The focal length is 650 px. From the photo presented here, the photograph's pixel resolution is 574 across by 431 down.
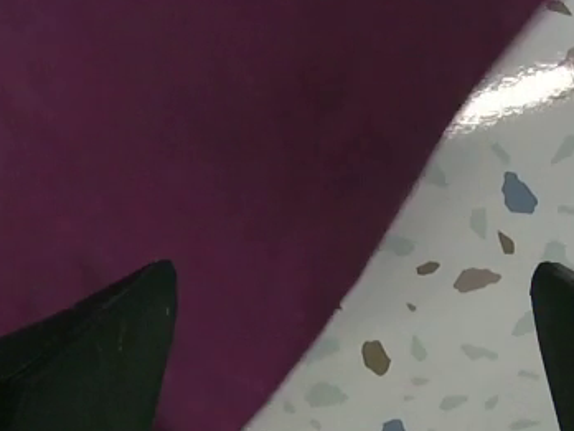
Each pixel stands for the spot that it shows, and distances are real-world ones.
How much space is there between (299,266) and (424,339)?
2.76 inches

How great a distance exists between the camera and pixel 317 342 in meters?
0.31

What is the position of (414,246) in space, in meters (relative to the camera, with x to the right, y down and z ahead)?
(0.056, 0.014, 0.282)

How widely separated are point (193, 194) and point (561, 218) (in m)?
0.16

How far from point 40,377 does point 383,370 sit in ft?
0.79

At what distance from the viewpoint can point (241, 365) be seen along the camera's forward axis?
1.026ft

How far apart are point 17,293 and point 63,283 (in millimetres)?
21

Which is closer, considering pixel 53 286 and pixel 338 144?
pixel 338 144

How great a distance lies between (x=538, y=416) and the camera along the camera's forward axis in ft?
1.02

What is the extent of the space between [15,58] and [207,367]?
0.16 meters

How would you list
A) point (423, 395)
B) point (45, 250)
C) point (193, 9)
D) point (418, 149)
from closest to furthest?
point (193, 9) → point (418, 149) → point (45, 250) → point (423, 395)

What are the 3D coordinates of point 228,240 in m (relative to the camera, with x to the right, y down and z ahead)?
(-0.024, 0.010, 0.282)

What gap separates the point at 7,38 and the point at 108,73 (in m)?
0.04

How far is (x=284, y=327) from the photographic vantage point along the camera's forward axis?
0.991 ft

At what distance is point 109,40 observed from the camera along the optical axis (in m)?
0.25

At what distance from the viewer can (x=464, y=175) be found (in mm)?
266

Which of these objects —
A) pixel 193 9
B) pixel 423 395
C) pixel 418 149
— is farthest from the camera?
pixel 423 395

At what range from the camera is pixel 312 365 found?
31.3cm

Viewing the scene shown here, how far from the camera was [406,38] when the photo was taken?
24.4cm

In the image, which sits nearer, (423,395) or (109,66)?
(109,66)

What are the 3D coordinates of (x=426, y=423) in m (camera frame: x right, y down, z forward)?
(0.070, 0.104, 0.321)

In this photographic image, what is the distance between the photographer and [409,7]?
0.24 meters
